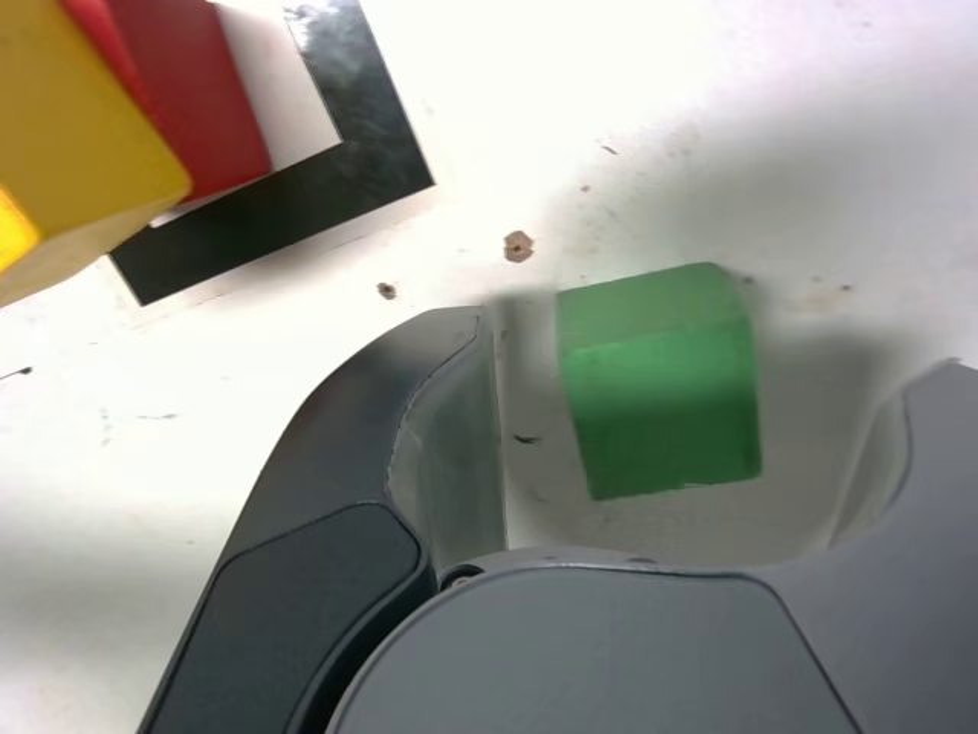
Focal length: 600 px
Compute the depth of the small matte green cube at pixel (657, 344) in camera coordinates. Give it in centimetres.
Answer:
12.4 cm
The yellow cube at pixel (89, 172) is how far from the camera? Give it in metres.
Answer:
0.095 m
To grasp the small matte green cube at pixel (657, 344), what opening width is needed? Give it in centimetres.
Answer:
3.9 cm
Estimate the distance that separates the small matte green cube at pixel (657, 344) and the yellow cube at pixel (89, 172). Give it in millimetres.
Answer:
107 mm
